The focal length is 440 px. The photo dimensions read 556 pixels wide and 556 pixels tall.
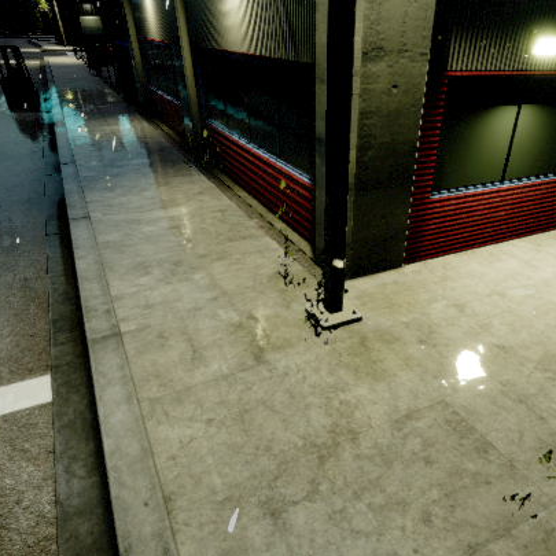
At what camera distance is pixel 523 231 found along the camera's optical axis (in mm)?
7360

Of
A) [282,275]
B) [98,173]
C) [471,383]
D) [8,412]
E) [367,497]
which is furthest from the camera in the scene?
[98,173]

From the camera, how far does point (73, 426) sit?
163 inches

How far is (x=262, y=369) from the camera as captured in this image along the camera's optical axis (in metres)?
4.38

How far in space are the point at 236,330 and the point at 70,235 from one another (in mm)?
4578

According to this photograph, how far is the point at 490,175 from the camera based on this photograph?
6.68 metres

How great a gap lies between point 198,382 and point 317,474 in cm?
157

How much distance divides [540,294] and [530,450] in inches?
114

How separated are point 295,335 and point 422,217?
2837 millimetres

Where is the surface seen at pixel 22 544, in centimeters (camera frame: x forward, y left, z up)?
(321, 180, -192)

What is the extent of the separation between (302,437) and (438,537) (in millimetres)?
1309

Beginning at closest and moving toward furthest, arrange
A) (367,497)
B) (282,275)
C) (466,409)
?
(367,497), (466,409), (282,275)

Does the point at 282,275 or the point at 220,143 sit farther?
the point at 220,143

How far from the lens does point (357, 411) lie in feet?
12.4

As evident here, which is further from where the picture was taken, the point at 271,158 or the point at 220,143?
the point at 220,143

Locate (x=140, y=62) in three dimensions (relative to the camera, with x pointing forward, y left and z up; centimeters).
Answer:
(1862, 498, 797)

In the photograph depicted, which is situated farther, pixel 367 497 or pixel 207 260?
pixel 207 260

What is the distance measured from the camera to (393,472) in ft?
10.4

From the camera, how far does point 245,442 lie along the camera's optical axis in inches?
140

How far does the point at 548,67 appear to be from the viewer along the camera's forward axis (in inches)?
240

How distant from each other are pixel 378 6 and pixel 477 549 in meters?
4.98

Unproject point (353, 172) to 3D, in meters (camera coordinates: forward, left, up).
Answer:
(5.37, -0.94, 1.23)

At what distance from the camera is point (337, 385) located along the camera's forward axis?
162 inches
